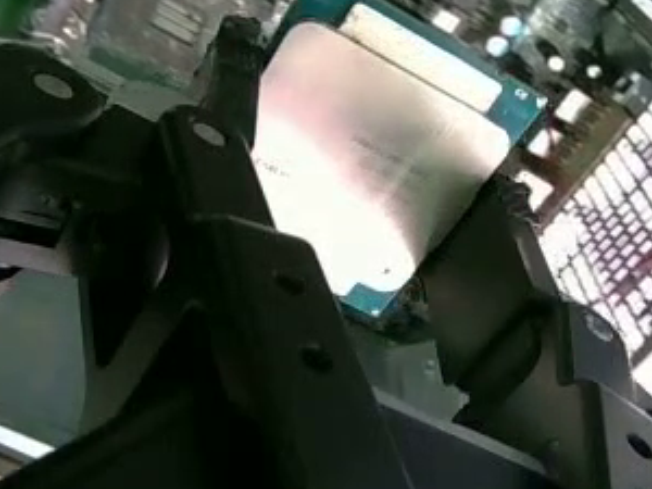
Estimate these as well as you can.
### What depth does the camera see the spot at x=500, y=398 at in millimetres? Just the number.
123

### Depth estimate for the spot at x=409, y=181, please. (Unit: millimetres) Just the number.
147

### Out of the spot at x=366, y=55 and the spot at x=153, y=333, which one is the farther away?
spot at x=366, y=55

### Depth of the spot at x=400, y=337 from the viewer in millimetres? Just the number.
406

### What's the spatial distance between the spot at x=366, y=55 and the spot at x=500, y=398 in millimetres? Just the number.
56

